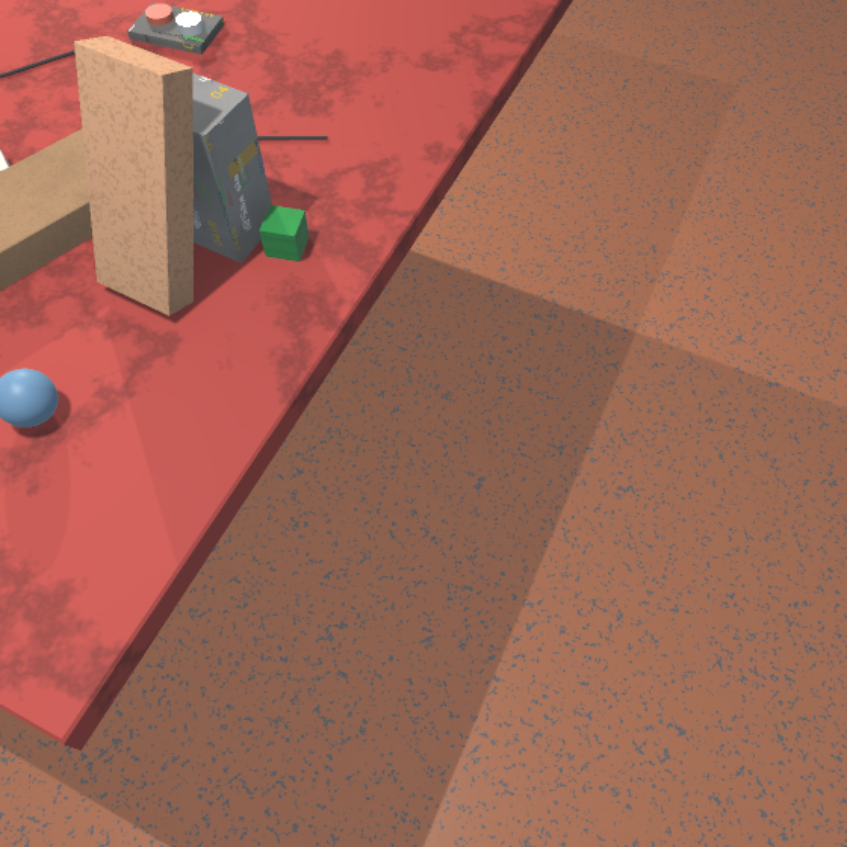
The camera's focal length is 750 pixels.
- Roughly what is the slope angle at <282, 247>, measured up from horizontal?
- 90 deg
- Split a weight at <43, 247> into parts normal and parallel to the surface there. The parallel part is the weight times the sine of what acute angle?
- 90 deg
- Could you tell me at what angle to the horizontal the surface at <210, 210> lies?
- 90 deg
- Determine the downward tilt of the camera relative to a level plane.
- 59 deg
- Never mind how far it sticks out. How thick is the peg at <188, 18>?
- 2.5 cm
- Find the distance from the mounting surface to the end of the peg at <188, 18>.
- 1.0 cm
